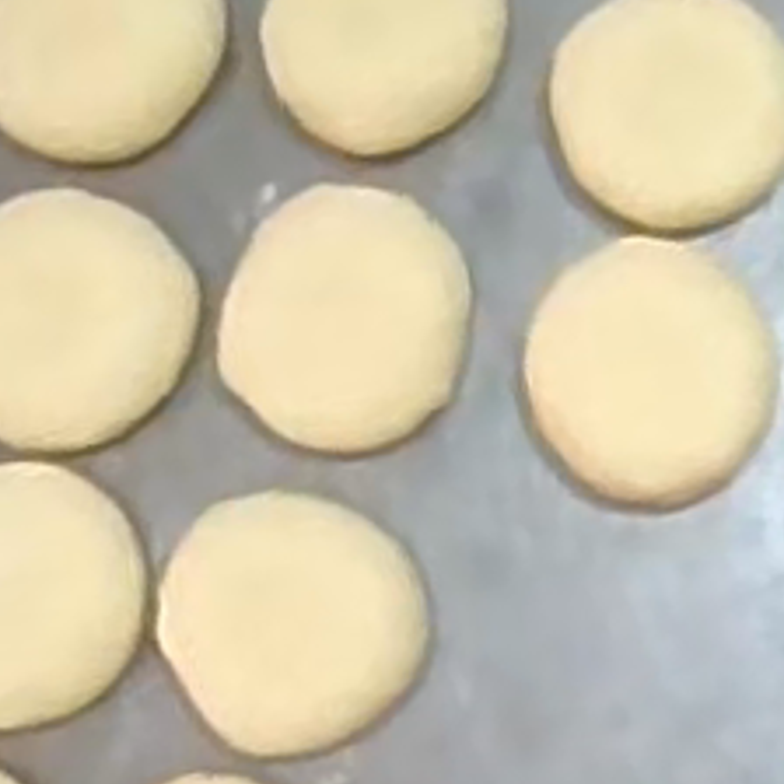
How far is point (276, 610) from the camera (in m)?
0.536
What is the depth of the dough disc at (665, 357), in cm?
55.3
